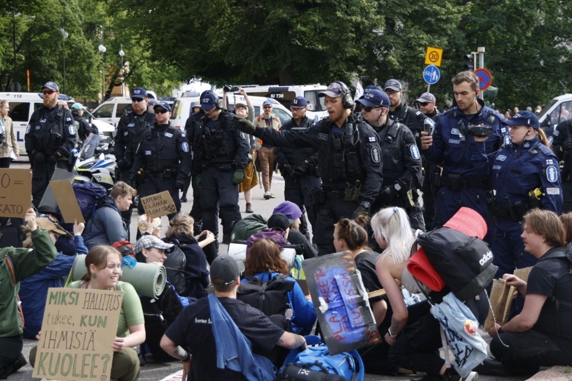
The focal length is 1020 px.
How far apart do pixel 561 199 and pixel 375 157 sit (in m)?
1.65

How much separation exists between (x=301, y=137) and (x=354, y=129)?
0.49 m

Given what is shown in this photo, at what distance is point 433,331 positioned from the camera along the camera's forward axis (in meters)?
6.72

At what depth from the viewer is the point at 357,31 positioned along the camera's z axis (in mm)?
34774

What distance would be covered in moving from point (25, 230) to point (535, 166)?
13.2 feet

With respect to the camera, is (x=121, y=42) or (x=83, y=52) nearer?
(x=121, y=42)

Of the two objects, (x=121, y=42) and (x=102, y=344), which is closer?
(x=102, y=344)

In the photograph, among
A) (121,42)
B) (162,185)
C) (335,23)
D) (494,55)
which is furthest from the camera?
(121,42)

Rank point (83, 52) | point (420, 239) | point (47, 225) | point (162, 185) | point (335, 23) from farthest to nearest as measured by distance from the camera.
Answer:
point (83, 52) > point (335, 23) > point (162, 185) > point (47, 225) > point (420, 239)

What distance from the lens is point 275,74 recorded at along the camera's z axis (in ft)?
126

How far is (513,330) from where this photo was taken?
21.8 ft

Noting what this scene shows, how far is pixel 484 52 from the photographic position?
3426 centimetres

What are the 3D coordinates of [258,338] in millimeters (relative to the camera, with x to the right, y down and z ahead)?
(-169, 938, 6516)

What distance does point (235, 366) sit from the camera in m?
6.38

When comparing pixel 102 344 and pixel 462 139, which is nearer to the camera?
pixel 102 344

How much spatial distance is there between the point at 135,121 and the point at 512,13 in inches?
1179

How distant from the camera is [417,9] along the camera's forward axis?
3632 cm

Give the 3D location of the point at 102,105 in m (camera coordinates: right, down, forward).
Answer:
(-6.22, -2.88, 34.89)

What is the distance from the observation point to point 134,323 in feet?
23.0

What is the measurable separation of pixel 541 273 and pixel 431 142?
110 inches

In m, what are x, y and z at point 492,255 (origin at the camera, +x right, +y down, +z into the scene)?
(1.30, 0.41, 6.39)

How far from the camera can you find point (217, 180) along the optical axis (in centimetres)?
1241

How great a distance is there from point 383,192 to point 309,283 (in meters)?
2.99
